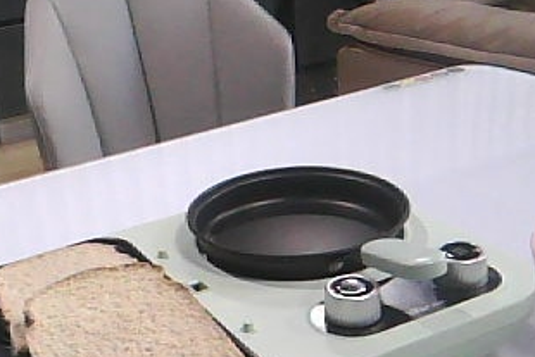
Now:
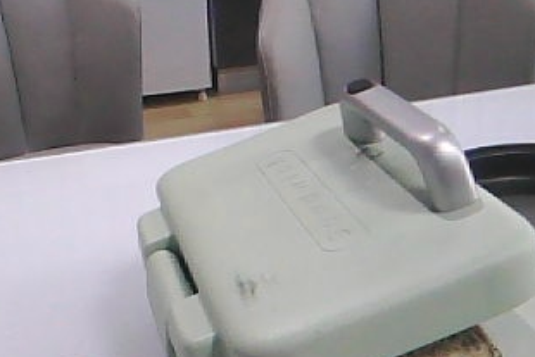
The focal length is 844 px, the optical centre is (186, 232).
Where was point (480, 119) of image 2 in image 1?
[241, 149]
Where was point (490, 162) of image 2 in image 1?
[247, 190]
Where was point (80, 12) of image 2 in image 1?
out of view
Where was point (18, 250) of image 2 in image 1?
out of view
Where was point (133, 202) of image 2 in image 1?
out of view
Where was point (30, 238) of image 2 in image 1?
out of view
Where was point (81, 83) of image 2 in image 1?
out of view
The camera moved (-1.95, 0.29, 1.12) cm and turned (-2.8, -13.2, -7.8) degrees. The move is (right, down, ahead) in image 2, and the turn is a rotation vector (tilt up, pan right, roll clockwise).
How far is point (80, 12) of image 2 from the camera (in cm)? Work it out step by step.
Match in image 1: out of view, so can't triangulate
Depth: about 172.3 cm
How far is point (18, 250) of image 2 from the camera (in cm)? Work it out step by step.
Match in image 1: out of view, so can't triangulate
Depth: about 73.6 cm
